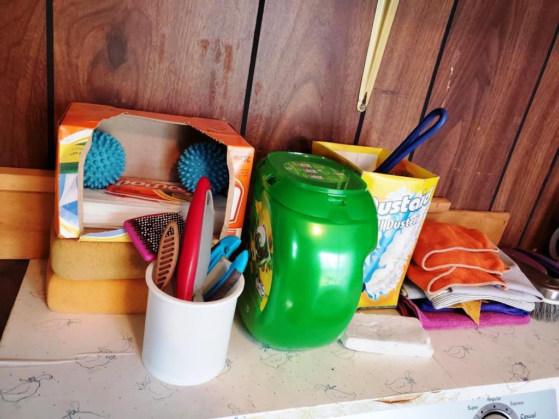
What's the camera depth reading for the yellow dustaid duster box at pixel <392, 214>, in centimetres?
Answer:
83.3
The green plastic detergent tub at pixel <305, 250> and the orange microfiber cloth at pixel <454, 259>: which of them is farther from the lens?
Answer:
orange microfiber cloth
Depth estimate for the spot at <439, 273>, please. (in centimetres)
Answer:
90.6
Estimate how far from the lens the green tub lid at pixel <316, 186> is. (in centimetres)
Answer:
74.9
